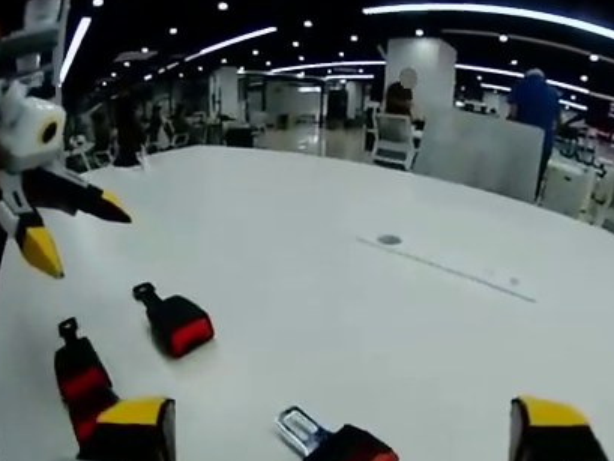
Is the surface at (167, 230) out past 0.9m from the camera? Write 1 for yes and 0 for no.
0

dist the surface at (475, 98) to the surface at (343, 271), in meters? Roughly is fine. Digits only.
6.31

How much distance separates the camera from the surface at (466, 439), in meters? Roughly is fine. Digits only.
0.18

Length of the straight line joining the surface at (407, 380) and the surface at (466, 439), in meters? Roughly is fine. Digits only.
0.08

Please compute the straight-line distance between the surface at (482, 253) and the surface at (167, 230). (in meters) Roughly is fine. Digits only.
0.57

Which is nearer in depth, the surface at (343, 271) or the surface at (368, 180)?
surface at (343, 271)

